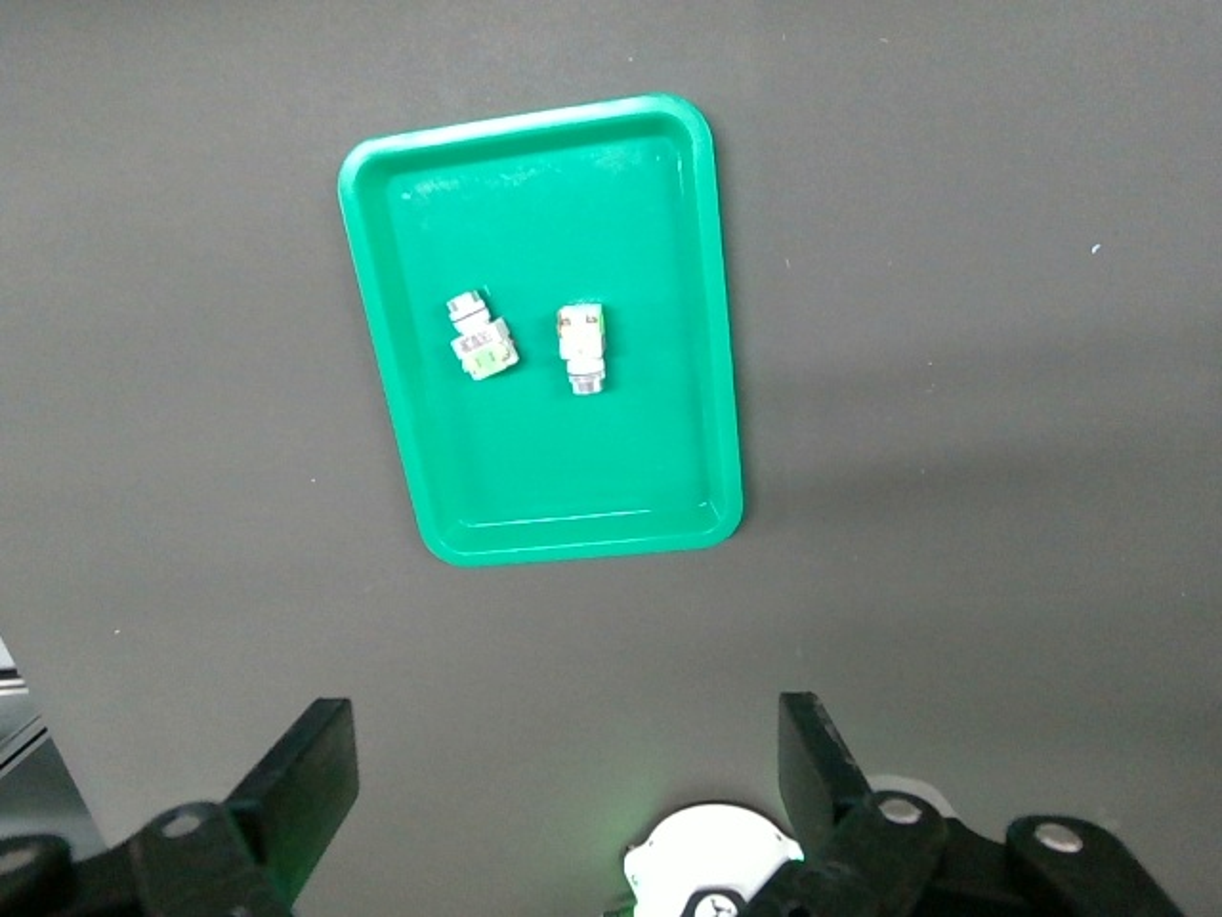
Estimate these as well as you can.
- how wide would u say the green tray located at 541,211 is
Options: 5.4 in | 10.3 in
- 10.3 in
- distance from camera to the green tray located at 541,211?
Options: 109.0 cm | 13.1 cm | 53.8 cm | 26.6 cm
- 53.8 cm
